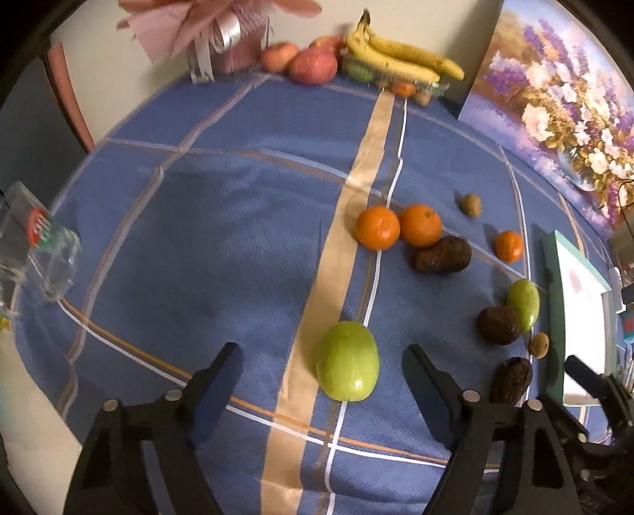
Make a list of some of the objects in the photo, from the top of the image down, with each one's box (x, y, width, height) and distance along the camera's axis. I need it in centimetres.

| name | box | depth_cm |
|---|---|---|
| clear fruit bowl | [341, 54, 108, 53] | 29.7 |
| green apple | [506, 279, 34, 54] | 16.8 |
| green apple | [316, 322, 63, 79] | 13.0 |

